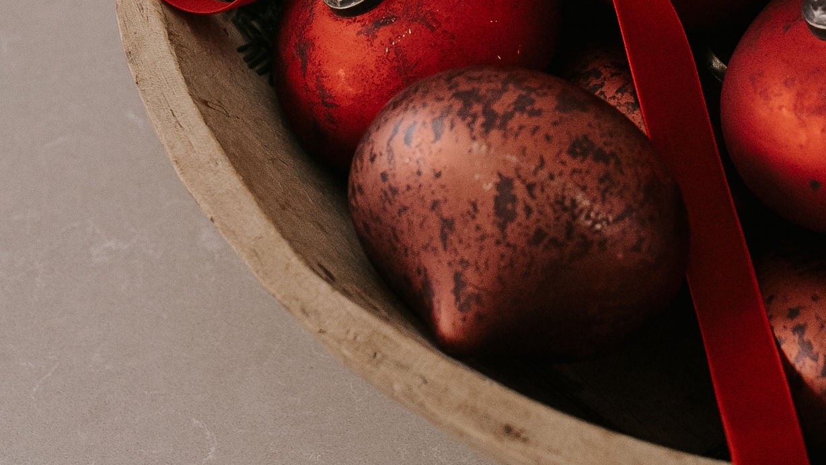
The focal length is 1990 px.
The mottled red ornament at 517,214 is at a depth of 55.4 centimetres.
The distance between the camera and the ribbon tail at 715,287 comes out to 58.2 centimetres.
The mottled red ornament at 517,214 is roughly 9.8 centimetres across.
